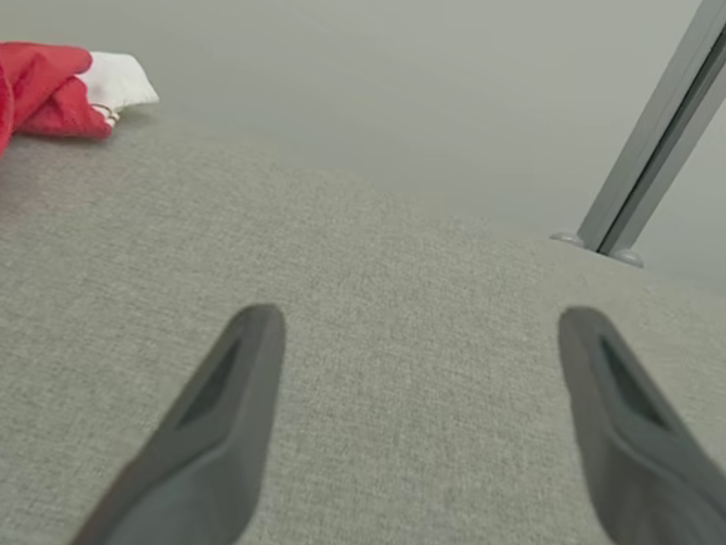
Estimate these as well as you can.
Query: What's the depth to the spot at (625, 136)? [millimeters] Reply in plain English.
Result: The depth of the spot at (625, 136) is 687 mm.
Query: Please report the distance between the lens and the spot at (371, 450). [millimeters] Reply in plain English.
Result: From the lens, the spot at (371, 450) is about 247 mm away.
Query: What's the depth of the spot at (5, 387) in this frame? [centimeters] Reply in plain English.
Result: The depth of the spot at (5, 387) is 23.2 cm.
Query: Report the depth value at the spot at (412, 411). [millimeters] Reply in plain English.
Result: The spot at (412, 411) appears at a camera distance of 267 mm.
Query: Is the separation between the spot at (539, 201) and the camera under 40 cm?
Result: No.
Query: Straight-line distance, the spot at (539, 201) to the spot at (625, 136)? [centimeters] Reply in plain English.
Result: The spot at (625, 136) lies at a distance from the spot at (539, 201) of about 10.8 cm.
